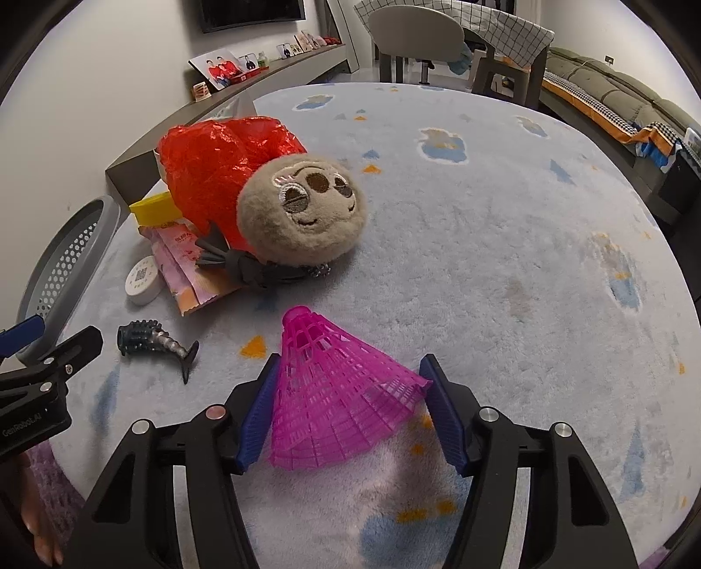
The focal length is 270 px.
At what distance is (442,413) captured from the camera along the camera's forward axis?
0.279 feet

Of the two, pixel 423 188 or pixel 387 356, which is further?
pixel 423 188

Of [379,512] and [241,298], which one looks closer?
[379,512]

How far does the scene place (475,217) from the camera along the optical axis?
0.177 metres

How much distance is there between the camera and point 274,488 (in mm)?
96

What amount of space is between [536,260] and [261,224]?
0.569 ft

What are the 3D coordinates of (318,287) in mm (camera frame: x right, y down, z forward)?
(-19, -6, 152)

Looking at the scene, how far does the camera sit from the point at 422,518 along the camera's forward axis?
0.085 metres

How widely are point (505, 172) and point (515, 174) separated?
0.011 meters

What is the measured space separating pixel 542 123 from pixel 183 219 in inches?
21.55

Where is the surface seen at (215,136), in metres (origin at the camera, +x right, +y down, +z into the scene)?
(-0.077, -0.092, 0.117)

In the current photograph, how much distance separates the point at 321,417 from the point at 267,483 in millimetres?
43

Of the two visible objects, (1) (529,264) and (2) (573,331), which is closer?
(2) (573,331)

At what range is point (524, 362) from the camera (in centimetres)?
11.9

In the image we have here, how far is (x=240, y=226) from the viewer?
125mm

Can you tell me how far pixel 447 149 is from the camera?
23.3 centimetres

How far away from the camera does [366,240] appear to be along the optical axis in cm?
16.9

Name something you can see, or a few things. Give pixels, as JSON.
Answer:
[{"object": "shuttlecock", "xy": [342, 394]}]
